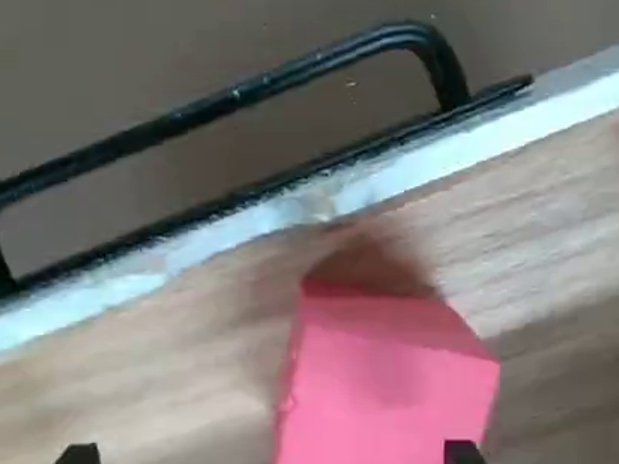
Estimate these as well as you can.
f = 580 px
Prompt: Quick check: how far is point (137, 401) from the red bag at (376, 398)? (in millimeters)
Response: 112

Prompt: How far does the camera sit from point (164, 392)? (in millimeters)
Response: 234

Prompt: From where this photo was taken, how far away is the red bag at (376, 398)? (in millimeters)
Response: 170

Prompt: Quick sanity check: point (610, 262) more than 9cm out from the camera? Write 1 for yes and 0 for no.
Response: 1

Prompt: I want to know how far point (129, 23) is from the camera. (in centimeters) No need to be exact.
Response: 32

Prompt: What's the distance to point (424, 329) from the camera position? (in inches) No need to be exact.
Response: 7

